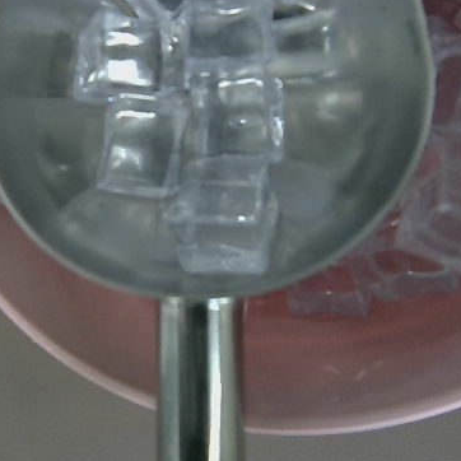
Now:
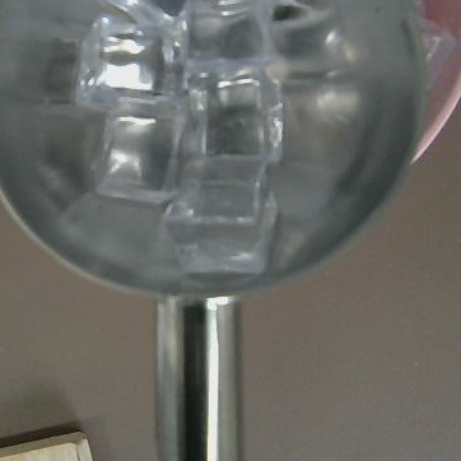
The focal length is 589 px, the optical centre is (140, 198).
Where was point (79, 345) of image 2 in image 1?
[40, 428]
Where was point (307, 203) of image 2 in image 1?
moved
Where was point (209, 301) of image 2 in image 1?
moved
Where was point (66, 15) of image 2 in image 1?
moved
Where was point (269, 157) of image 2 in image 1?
moved
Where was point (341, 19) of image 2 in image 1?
moved
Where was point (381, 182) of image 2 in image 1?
on the gripper
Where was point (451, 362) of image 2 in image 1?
out of view
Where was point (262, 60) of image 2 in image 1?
moved
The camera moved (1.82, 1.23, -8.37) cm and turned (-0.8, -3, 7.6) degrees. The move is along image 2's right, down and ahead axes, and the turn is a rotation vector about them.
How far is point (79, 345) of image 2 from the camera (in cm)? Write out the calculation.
Match in image 1: (40, 428)
Lens distortion: small
With the camera's turn undone = (40, 428) rotated by (0.8, 3, -7.6) degrees = (102, 426)
Disparity in y = 426 − 345 = 81 px
Pixels from centre = 426 − 198 = 228 px
Depth = (focal length × move down − pixels from centre × move ahead) ÷ disparity = (589 × 1.23 − 228 × (-8.37)) ÷ 81 = (724.47 − (-1908.36)) ÷ 81 = 2632.83 ÷ 81 = 32.5 cm
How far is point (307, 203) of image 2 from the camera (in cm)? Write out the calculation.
Match in image 1: it moved, so can't triangulate
Depth by eye ≈ 12.8 cm
